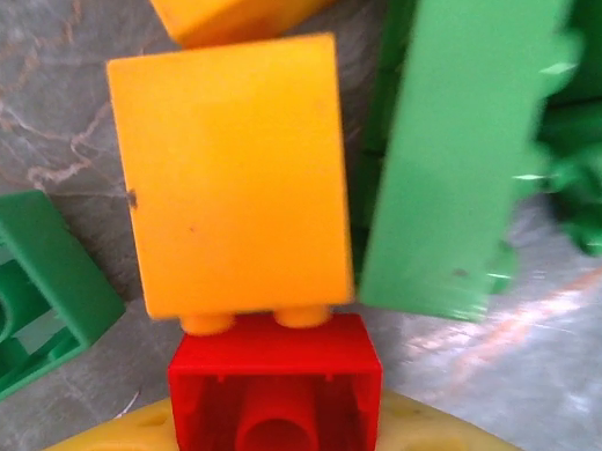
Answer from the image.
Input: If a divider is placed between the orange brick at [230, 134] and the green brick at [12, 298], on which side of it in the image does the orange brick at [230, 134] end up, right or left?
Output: right
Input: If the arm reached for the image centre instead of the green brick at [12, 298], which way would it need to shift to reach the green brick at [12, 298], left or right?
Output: left
